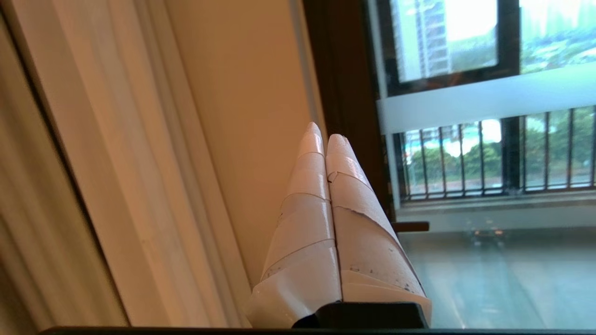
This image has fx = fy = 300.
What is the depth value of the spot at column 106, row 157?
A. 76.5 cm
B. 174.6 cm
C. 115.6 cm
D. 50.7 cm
D.
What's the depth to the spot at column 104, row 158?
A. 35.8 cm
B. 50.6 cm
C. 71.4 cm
B.
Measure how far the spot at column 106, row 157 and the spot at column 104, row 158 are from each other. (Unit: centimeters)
0.3 cm.
